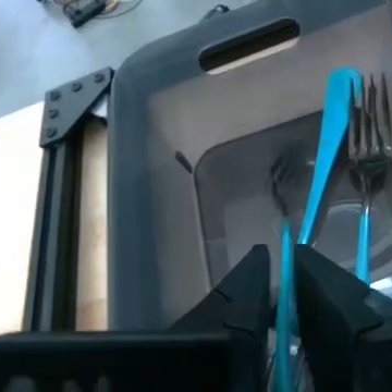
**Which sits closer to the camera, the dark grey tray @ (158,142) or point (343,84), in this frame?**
point (343,84)

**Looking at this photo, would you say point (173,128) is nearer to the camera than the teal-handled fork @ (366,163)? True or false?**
false

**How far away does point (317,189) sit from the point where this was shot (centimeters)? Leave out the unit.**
19.4

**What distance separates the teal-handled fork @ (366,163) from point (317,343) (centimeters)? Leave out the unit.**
14.8

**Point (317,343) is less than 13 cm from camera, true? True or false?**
true

